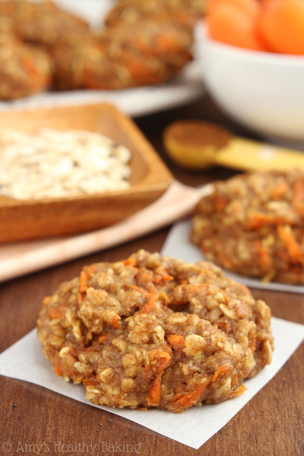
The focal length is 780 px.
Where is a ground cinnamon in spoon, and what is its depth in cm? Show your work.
Pixel: (194, 142)
Endpoints: (163, 143), (233, 136)
Apparent size = sqrt((233 - 163)^2 + (143 - 136)^2) = 70 px
Real size ≈ 2.9 cm
Depth = focal length * real size / apparent size = 780 * 2.9 / 70 = 32.3 cm
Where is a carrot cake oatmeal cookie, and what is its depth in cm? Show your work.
Pixel: (156, 333)
Endpoints: (37, 324), (271, 339)
Apparent size = sqrt((271 - 37)^2 + (339 - 324)^2) = 234 px
Real size ≈ 6.5 cm
Depth = focal length * real size / apparent size = 780 * 6.5 / 234 = 21.7 cm
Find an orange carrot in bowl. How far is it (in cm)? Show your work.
Pixel: (234, 27)
Endpoints: (209, 13), (268, 49)
Apparent size = sqrt((268 - 209)^2 + (49 - 13)^2) = 69 px
Real size ≈ 2.8 cm
Depth = focal length * real size / apparent size = 780 * 2.8 / 69 = 31.7 cm
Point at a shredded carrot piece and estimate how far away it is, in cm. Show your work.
Pixel: (263, 220)
Endpoints: (248, 221), (285, 219)
Apparent size = sqrt((285 - 248)^2 + (221 - 219)^2) = 37 px
Real size ≈ 1.2 cm
Depth = focal length * real size / apparent size = 780 * 1.2 / 37 = 25.3 cm
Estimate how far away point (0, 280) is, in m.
0.254
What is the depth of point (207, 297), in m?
0.222
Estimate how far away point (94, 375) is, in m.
0.215
